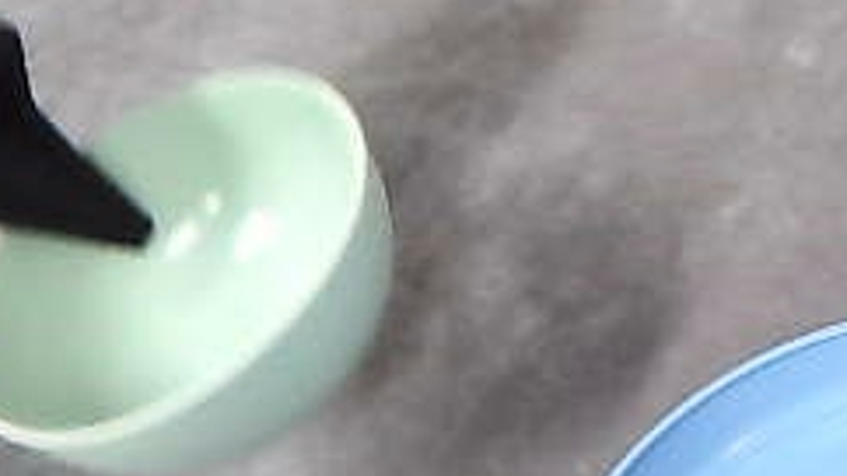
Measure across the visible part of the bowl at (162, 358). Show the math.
Physical size ≈ 12.9 cm
Edges: (37, 450), (355, 120)
Size in pixels = √((355 − 37)² + (450 − 120)²) = 458 px
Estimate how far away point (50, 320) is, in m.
0.489
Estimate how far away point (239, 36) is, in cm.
71.7
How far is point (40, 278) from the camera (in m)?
0.491
